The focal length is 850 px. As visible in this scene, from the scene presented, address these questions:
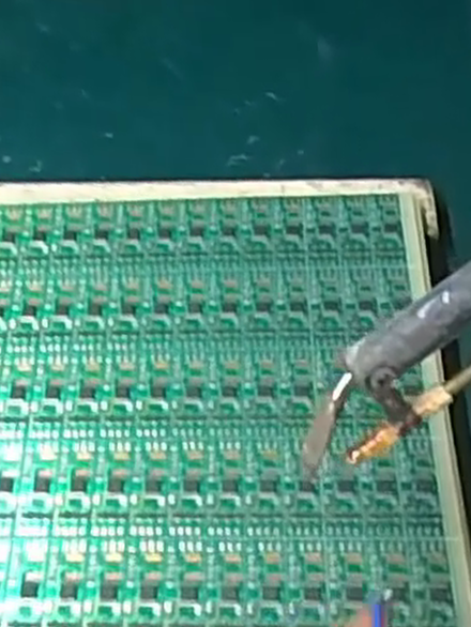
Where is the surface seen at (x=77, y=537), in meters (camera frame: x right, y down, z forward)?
(-0.049, 0.070, 0.265)

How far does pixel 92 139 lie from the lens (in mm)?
385

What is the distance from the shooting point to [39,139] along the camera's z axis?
1.264ft

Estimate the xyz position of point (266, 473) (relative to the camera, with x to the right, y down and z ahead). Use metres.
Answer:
(0.009, 0.051, 0.275)

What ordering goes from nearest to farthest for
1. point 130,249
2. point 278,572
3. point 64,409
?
1. point 278,572
2. point 64,409
3. point 130,249

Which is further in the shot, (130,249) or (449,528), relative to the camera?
(130,249)

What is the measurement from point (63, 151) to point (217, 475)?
178 millimetres

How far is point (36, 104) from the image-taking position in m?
0.40

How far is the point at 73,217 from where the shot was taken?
327mm

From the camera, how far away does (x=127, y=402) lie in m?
0.29

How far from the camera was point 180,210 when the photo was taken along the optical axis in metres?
0.33

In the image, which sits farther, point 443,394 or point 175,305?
point 175,305

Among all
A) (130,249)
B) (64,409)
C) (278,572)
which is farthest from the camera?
(130,249)

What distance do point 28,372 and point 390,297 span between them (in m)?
0.13

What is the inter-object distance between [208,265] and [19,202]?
87 millimetres

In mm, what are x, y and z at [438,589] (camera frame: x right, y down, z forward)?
(59, 80, 256)

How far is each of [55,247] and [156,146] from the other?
89 mm

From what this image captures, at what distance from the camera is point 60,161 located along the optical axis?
37.7cm

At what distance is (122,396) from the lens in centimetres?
29.0

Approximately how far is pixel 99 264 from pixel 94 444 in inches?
2.80

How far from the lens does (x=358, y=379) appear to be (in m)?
0.21

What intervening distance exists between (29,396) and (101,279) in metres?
0.05

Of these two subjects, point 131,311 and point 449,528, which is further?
point 131,311
